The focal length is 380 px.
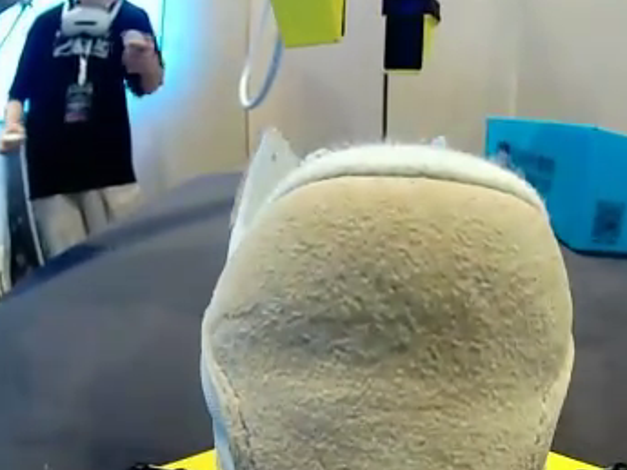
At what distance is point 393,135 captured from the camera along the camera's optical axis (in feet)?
5.439

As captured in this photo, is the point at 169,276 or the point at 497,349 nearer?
the point at 497,349

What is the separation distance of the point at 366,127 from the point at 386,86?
0.697ft

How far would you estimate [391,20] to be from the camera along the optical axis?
18.6 cm

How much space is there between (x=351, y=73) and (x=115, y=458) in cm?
173.3

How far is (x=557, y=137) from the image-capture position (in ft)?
1.265

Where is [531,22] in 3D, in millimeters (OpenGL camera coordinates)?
(973, 1111, -1450)

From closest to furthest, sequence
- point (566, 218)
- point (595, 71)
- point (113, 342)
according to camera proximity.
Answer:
point (113, 342) < point (566, 218) < point (595, 71)

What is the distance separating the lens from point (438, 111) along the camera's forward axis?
1622mm

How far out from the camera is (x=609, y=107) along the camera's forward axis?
1.407 m

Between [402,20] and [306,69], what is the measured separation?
1699 mm

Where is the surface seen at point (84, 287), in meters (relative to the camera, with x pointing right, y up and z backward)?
(-0.227, -0.039, -0.326)

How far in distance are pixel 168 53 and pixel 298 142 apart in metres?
0.920

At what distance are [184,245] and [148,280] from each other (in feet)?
0.285

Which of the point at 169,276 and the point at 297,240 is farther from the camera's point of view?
the point at 169,276

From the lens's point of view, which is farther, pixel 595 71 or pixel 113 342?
pixel 595 71

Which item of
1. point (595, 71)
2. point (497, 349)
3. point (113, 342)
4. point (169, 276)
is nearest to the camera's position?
point (497, 349)

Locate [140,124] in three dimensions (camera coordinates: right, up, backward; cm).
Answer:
(-98.8, 65.6, -196.3)

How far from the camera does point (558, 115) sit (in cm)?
153.9

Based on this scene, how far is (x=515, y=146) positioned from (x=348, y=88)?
1.272m

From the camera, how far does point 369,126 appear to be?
166.8 cm

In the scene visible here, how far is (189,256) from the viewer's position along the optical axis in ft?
1.239

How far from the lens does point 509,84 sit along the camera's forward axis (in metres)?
1.578
